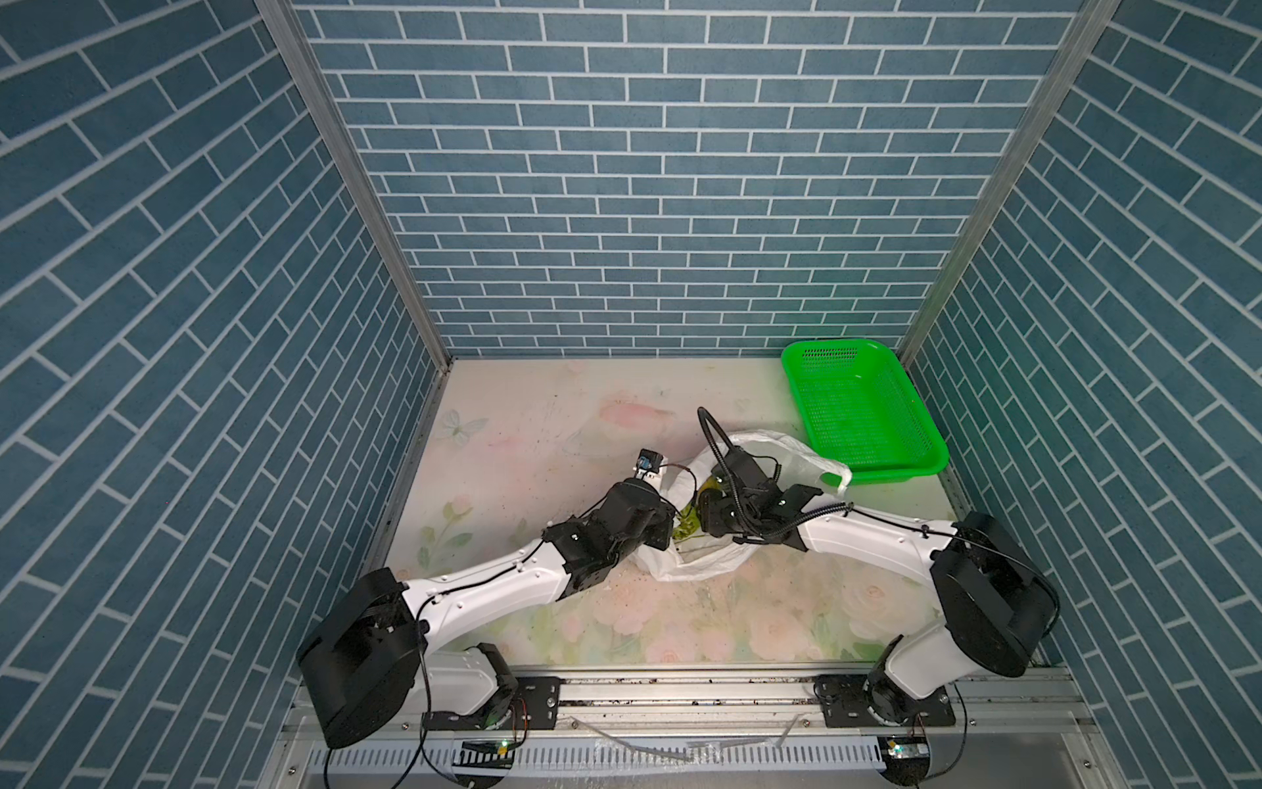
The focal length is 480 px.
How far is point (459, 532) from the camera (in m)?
0.939
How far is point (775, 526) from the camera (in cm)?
64.1
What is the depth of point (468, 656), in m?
0.622
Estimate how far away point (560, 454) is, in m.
1.062
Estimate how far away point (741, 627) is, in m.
0.832
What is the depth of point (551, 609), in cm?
84.8
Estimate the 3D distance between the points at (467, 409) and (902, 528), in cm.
94.3
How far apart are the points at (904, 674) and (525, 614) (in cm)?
59.0
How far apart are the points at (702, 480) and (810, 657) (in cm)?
34.4
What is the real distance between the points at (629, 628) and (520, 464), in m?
0.412
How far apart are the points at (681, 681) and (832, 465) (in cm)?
42.5
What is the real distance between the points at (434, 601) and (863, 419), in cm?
97.2
